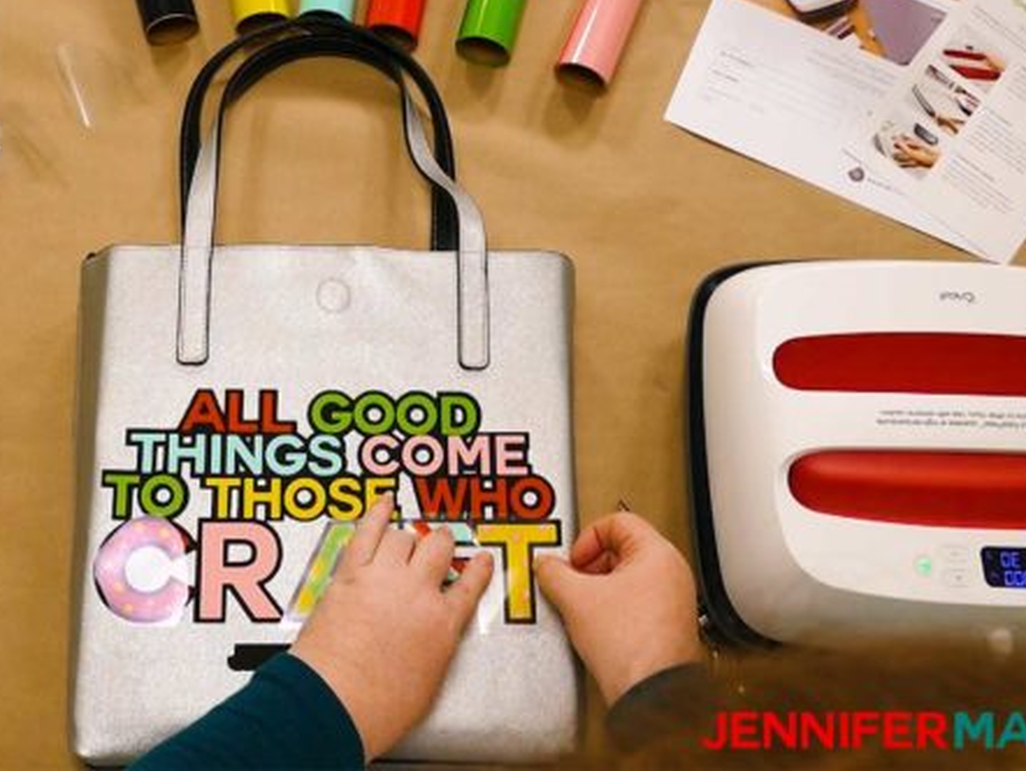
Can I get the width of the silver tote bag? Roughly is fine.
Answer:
~0.34 meters
